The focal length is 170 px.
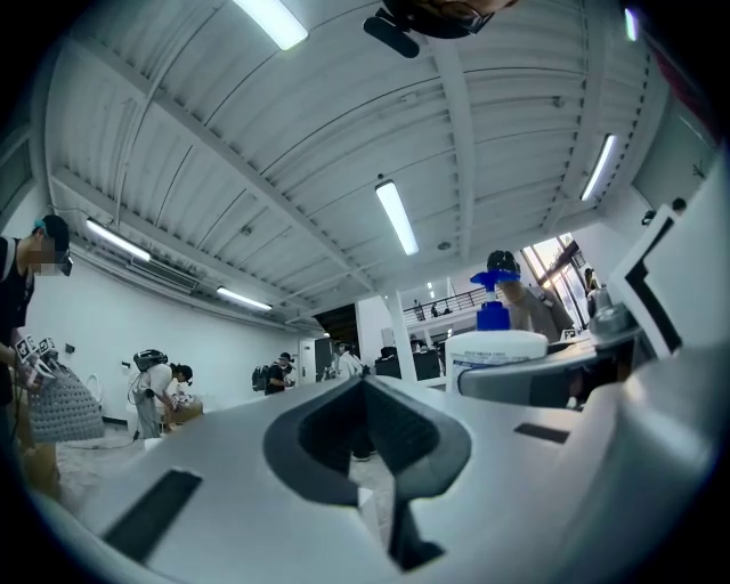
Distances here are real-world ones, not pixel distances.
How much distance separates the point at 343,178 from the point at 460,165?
3.996 ft

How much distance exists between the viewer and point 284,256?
250.5 cm

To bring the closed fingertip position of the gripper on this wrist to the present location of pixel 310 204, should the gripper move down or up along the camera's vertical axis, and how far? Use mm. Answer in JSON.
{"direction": "up", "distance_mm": 1041}

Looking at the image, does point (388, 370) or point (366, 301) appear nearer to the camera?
point (388, 370)

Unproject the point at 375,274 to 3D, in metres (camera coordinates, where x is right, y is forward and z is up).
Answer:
(0.230, 3.358, 0.337)

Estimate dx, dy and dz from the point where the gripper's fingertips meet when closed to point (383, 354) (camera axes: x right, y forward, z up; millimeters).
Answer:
(389, 3217, -1223)

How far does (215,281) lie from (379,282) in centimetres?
329.7

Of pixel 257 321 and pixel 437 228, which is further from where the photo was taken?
pixel 257 321

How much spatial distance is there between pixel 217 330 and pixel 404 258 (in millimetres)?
4259

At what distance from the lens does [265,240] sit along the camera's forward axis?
7.014 feet

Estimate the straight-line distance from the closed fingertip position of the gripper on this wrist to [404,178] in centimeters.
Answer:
200.2

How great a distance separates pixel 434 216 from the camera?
2129mm

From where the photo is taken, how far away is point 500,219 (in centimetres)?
215.1

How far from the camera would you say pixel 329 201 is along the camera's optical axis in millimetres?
1775

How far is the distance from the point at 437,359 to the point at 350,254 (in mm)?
2418

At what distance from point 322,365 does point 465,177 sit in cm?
419.5

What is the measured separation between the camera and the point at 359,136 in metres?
1.184

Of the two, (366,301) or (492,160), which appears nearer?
(492,160)

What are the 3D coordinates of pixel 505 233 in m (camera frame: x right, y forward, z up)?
(2.578, 2.501, 1.059)

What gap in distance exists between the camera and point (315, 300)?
4.124 m

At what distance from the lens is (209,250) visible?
2.036m

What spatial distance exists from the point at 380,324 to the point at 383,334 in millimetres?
309

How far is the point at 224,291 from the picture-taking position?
2.475 m

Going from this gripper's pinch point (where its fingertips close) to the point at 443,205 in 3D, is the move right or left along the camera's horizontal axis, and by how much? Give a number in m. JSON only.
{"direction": "right", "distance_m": 1.017}

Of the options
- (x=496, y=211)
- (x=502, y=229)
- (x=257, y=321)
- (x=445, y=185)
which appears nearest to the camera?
(x=445, y=185)

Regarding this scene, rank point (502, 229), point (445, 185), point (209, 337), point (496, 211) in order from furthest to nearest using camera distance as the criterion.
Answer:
point (209, 337) > point (502, 229) > point (496, 211) > point (445, 185)

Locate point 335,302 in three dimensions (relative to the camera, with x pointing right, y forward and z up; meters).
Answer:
(-0.636, 3.797, -0.260)
